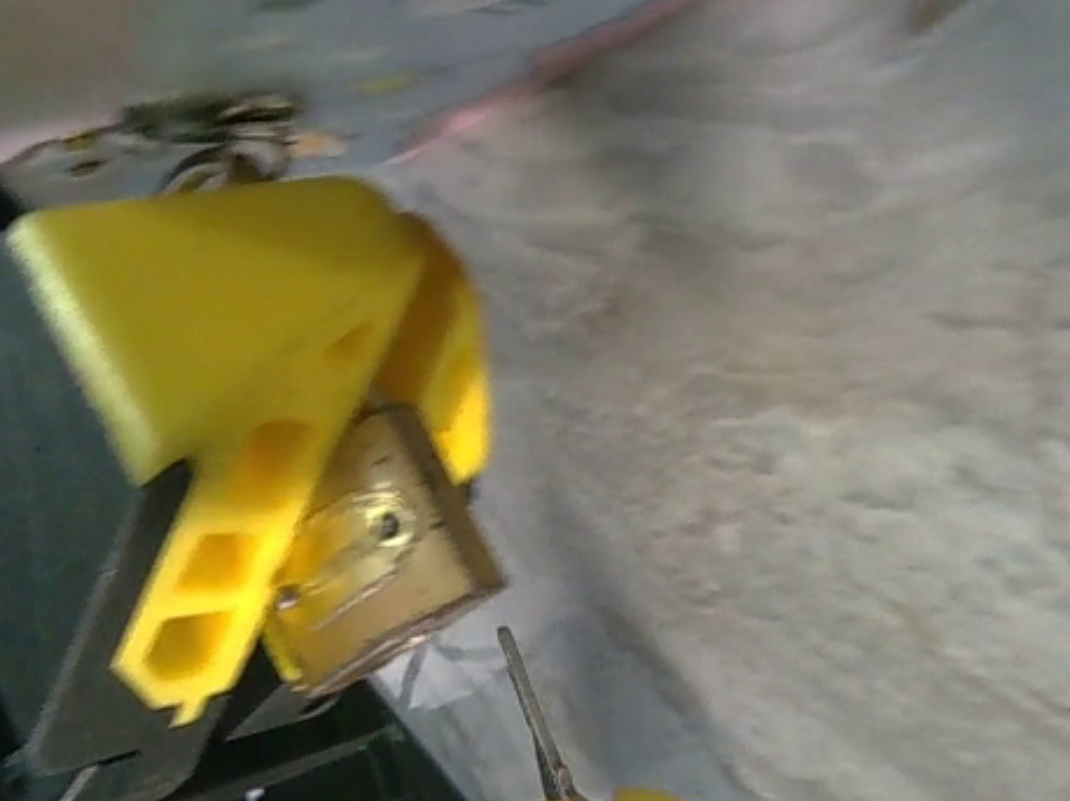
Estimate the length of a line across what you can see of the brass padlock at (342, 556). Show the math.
Real span ≈ 2.3 cm
Opposite edges: (273, 598), (458, 488)
Span in pixels = √((458 - 273)² + (598 - 488)²) = 215 px
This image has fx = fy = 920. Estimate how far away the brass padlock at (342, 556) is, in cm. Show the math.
Distance from the camera = focal length × real span / span in pixels = 920 × 2.3 / 215 = 9.8 cm
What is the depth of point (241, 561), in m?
0.092
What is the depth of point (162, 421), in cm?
7.7
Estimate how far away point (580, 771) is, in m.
0.219
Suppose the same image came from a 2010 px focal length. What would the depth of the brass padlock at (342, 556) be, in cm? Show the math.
Distance from the camera = focal length × real span / span in pixels = 2010 × 2.3 / 215 = 21.5 cm
